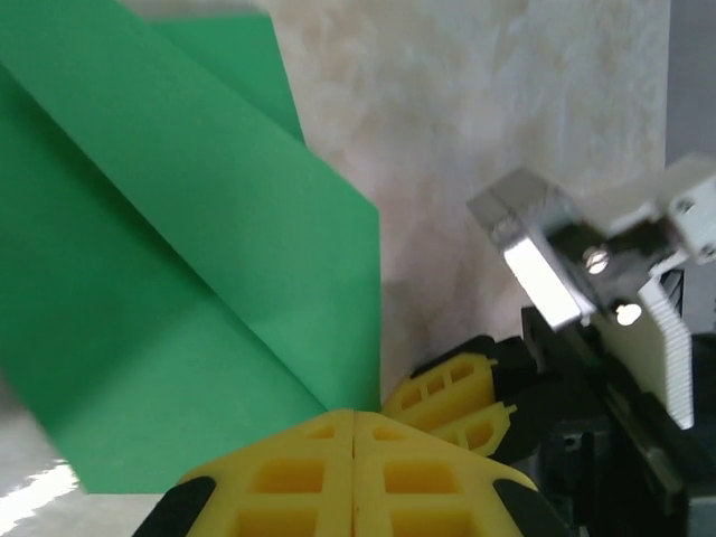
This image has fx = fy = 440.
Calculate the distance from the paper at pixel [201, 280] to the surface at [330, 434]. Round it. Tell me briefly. approx 6 cm
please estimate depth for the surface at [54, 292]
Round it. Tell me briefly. Depth: 10 cm.
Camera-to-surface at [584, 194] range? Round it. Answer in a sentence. The depth is 31 cm.
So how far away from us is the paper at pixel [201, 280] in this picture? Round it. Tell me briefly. Close to 12 cm.
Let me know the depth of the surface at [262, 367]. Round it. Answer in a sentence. It's roughly 14 cm from the lens.
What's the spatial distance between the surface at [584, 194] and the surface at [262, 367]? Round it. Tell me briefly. About 27 cm, straight-line.
